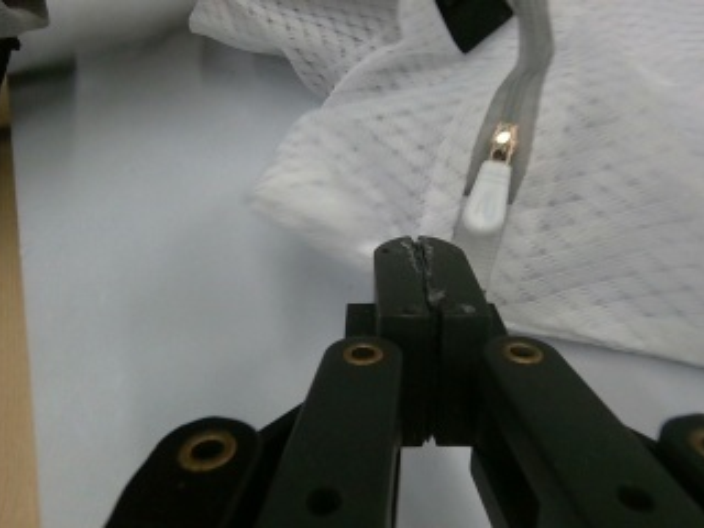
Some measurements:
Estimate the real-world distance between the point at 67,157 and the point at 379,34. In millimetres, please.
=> 163
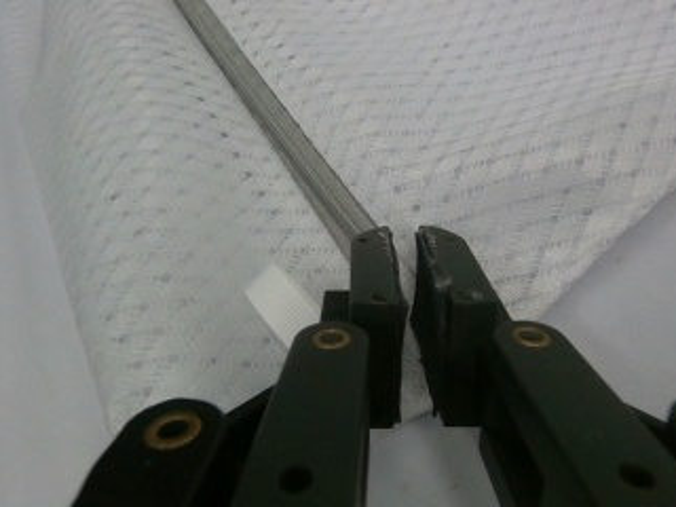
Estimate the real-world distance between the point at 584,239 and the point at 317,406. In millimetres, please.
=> 69
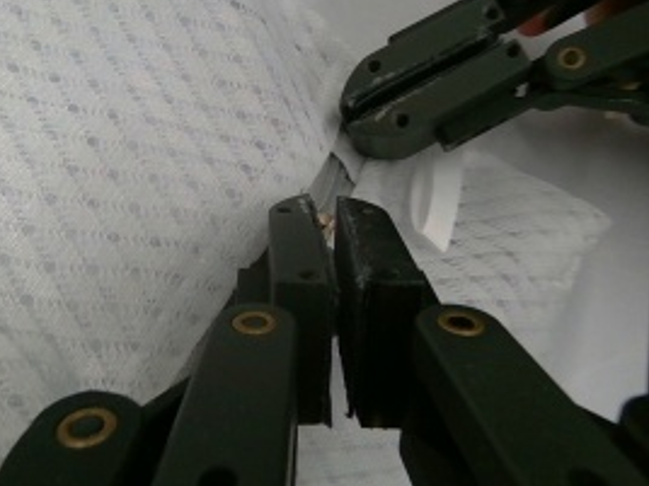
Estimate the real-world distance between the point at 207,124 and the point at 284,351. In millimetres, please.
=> 68
